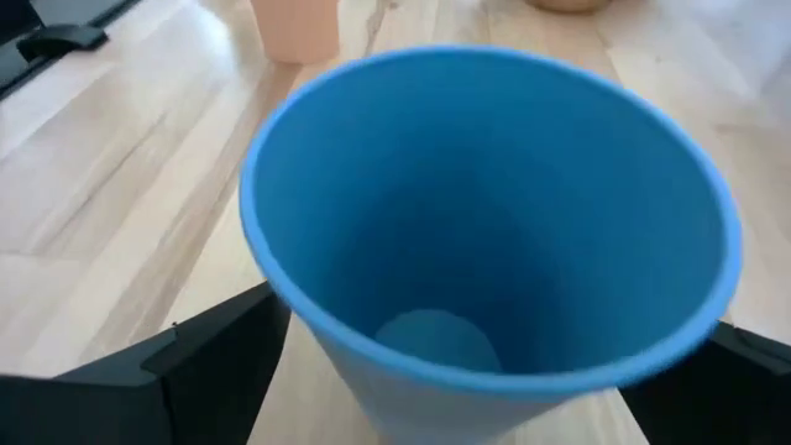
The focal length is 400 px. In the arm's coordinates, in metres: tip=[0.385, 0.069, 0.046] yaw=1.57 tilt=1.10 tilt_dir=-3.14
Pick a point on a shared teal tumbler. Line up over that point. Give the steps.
Shared teal tumbler: pixel (490, 220)
Going straight down, the gripper lands at: (426, 369)
Offset right in the picture ≈ 0.018 m
Offset up in the picture ≈ 0.024 m
Picture right, in the arm's axes = (cos(yaw), sin(yaw)) = (cos(1.57), sin(1.57)) = (0.001, 1.000)
Picture up, in the arm's axes = (-sin(yaw), cos(yaw)) = (-1.000, 0.001)
Move = offset right × picture right + offset up × picture up = 0.018 × (0.001, 1.000) + 0.024 × (-1.000, 0.001) = (-0.024, 0.018) m
New position = tip + move = (0.385, 0.069) + (-0.024, 0.018) = (0.361, 0.087) m
Length of the move = √((-0.024)² + 0.018²) = 0.030 m
Lined up before the move (within 0.02 m)? 0.030 ≥ 0.02, so no
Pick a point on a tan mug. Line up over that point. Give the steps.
Tan mug: pixel (298, 22)
Going straight down, the gripper lands at: (426, 369)
Offset right in the picture ≈ -0.079 m
Offset up in the picture ≈ 0.230 m
Picture right, in the arm's axes = (cos(yaw), sin(yaw)) = (cos(1.57), sin(1.57)) = (0.001, 1.000)
Picture up, in the arm's axes = (-sin(yaw), cos(yaw)) = (-1.000, 0.001)
Move = offset right × picture right + offset up × picture up = -0.079 × (0.001, 1.000) + 0.230 × (-1.000, 0.001) = (-0.230, -0.079) m
New position = tip + move = (0.385, 0.069) + (-0.230, -0.079) = (0.155, -0.010) m
Length of the move = √((-0.230)² + (-0.079)²) = 0.243 m
Lined up before the move (within 0.02 m)? 0.243 ≥ 0.02, so no
